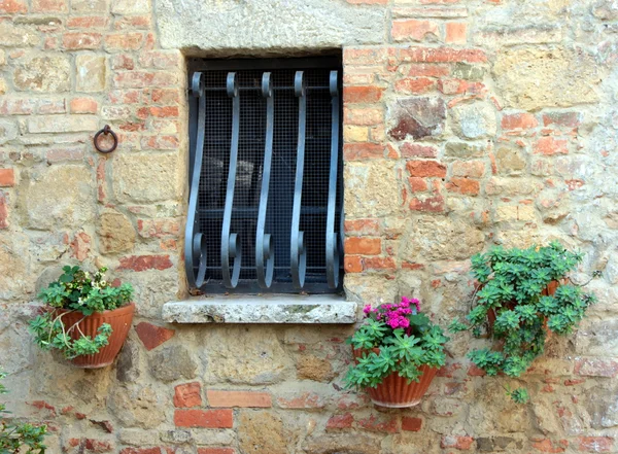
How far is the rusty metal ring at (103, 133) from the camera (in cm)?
330.3
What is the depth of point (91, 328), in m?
3.11
